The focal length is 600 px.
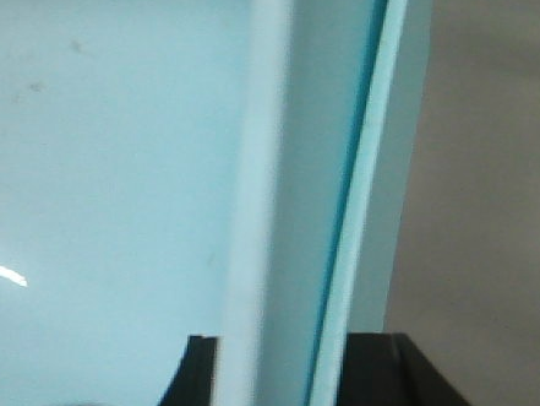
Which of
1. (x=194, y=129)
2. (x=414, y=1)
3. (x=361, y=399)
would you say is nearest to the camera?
(x=361, y=399)

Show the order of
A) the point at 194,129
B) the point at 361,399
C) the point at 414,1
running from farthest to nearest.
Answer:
the point at 194,129, the point at 414,1, the point at 361,399

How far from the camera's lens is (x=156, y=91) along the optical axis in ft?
0.620

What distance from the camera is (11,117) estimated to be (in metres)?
0.206

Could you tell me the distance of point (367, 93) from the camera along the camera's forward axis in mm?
125

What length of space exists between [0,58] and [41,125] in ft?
0.091

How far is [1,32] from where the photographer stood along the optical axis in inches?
8.09

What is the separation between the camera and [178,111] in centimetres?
18.8

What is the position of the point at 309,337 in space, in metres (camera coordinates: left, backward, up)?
(-0.007, -0.103, -0.023)

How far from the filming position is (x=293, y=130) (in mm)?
82

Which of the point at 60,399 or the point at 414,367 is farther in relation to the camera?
the point at 60,399

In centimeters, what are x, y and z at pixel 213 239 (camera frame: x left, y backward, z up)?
(1.8, -19.1, -1.2)

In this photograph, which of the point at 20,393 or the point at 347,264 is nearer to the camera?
the point at 347,264

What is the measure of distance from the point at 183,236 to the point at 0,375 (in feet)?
0.274

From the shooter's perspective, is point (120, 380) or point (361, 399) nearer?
point (361, 399)

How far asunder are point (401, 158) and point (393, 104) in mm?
56

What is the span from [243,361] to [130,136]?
129 millimetres

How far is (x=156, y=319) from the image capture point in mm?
200

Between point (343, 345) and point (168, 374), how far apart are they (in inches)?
4.24

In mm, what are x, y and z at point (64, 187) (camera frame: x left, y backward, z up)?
(67, -201, 5)

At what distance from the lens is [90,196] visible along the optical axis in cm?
19.8

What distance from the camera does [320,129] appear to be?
9.7 centimetres

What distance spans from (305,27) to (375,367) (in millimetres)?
60
